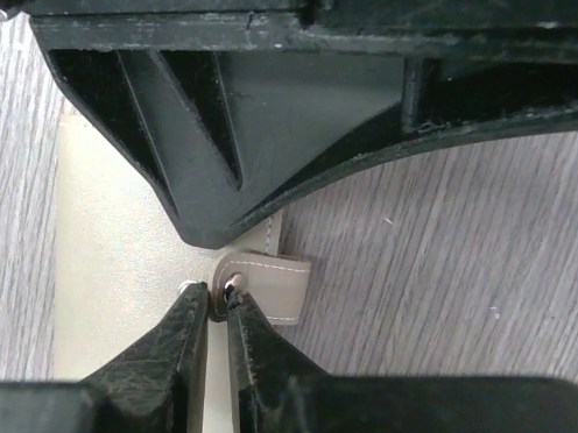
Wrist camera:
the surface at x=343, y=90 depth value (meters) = 0.090
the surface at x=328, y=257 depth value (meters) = 0.177
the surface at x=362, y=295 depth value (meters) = 0.178
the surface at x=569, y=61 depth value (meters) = 0.059
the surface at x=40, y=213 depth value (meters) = 0.178
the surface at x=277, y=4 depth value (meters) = 0.064
